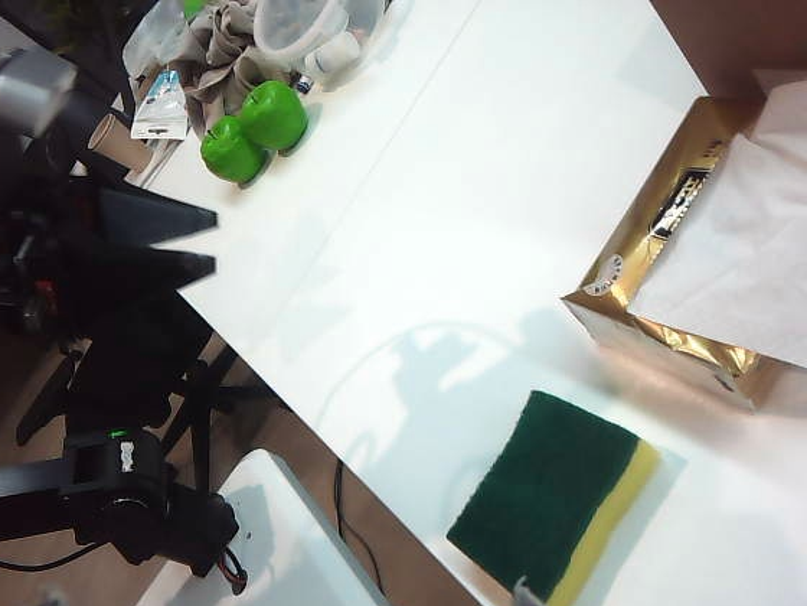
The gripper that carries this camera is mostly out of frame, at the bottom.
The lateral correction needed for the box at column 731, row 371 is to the right.
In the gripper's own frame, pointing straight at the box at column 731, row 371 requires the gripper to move down.
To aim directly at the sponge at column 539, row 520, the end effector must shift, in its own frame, down.
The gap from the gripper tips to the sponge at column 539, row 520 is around 274 millimeters.
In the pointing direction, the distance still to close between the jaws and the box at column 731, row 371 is 181 millimeters.
